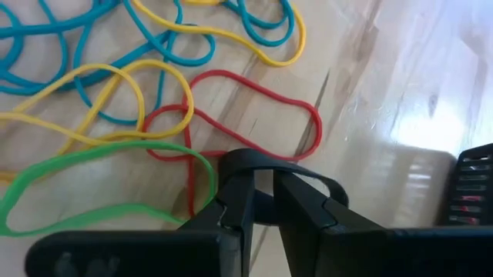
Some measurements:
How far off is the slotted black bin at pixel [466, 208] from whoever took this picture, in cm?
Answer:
About 14.7 cm.
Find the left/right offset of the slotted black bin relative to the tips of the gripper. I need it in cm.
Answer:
12.0 cm right.
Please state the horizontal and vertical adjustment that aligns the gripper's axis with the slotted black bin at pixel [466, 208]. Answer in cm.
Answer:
12.0 cm right / 3.6 cm down.
